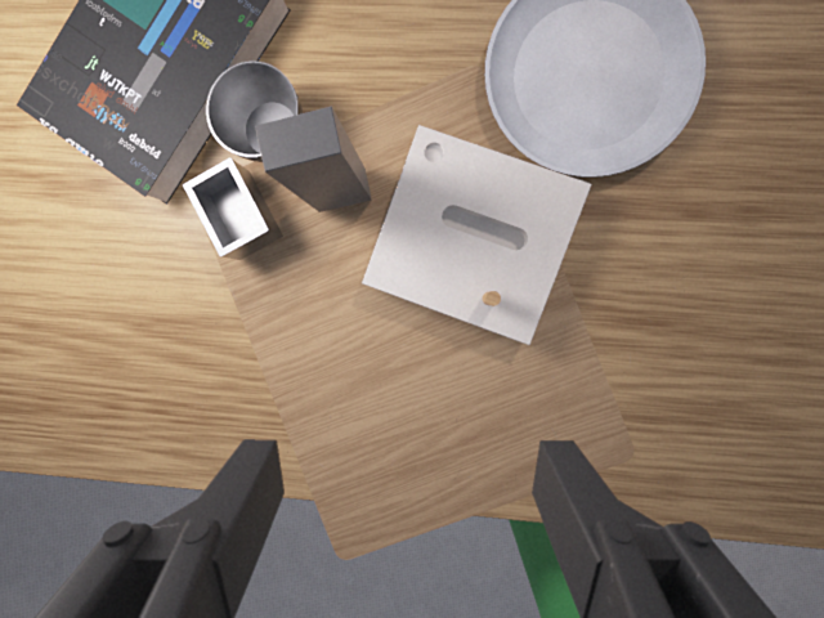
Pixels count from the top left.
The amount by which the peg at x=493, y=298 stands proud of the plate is 0.025m.
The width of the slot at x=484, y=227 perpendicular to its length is 0.022m.
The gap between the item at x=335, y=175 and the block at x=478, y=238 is 0.025m.
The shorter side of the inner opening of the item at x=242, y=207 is 0.043m.
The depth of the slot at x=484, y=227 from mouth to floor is 0.013m.
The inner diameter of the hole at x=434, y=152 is 0.019m.
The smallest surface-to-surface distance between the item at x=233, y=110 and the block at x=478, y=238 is 0.107m.
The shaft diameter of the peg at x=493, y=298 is 0.014m.
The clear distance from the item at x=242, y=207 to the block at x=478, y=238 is 0.102m.
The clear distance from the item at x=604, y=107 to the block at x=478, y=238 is 0.005m.
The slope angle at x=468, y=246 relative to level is 0°.
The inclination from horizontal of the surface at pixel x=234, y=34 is 0°.
